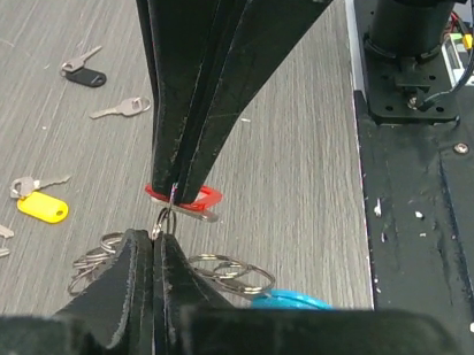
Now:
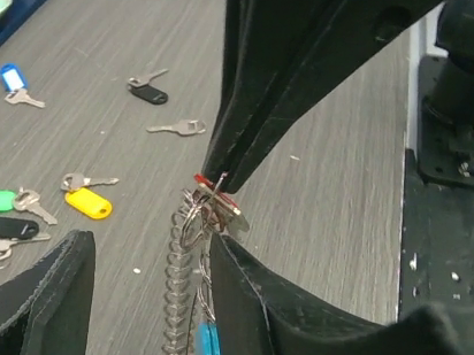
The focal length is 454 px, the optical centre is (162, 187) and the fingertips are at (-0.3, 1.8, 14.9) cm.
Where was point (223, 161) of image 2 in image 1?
[169, 172]
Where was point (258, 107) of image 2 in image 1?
[191, 107]
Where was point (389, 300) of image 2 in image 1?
[359, 251]
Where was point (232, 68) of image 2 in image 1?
[153, 67]
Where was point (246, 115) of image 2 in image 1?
[181, 118]
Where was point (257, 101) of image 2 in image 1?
[188, 101]
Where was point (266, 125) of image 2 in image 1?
[206, 126]
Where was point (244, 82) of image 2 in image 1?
[167, 83]
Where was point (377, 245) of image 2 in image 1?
[341, 196]
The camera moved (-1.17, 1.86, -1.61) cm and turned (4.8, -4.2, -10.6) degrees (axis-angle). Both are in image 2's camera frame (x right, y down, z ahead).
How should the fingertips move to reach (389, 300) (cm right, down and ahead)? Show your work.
In image 1: (359, 251)
Lens distortion: small
Corrected for the turn = (359, 251) rotated by (-4.8, 4.2, 10.6) degrees = (384, 334)
Parallax in y = 334 - 300 = 34 px
Pixels from centre = 334 - 187 = 147 px
Depth = (focal length * move down - pixels from centre * move ahead) / parallax = (454 * 1.86 - 147 * (-1.61)) / 34 = (844.44 - (-236.67)) / 34 = 1081.11 / 34 = 31.8 cm
Right of the camera ≈ 16.1 cm
Down from the camera ≈ 8.0 cm
From the fingertips = (right, down, depth) - fingertips = (16.1, 8.0, 31.8) - (-0.3, 1.8, 14.9) = (16.4, 6.2, 16.9) cm
Between the fingers? no
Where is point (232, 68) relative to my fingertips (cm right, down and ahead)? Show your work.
In image 1: (153, 67)
Lens distortion: small
Corrected for the turn = (153, 67) rotated by (-4.8, 4.2, 10.6) degrees = (204, 110)
Parallax in y = 110 - 68 = 42 px
Pixels from centre = 110 - 187 = -77 px
Depth = (focal length * move down - pixels from centre * move ahead) / parallax = (454 * 1.86 - (-77) * (-1.61)) / 42 = (844.44 - 123.97) / 42 = 720.47 / 42 = 17.2 cm
Right of the camera = (x - centre x) * depth / focal length = (232 - 162) * 17.2 / 454 = 2.7 cm
Down from the camera = (y - centre y) * depth / focal length = (68 - 187) * 17.2 / 454 = -4.5 cm
From the fingertips = (right, down, depth) - fingertips = (2.7, -4.5, 17.2) - (-0.3, 1.8, 14.9) = (3.0, -6.3, 2.3) cm
Between the fingers? no
